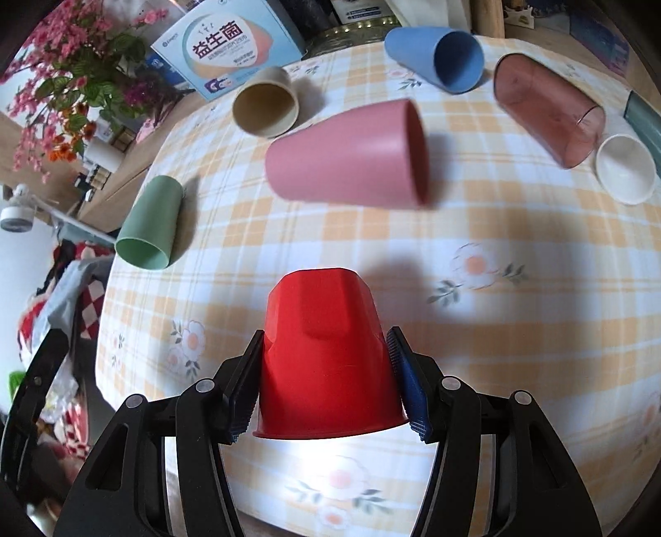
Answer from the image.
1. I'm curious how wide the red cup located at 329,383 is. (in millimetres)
about 48 millimeters
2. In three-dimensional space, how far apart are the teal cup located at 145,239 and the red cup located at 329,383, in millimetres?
about 240 millimeters
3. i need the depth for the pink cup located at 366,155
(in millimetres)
about 125 millimeters
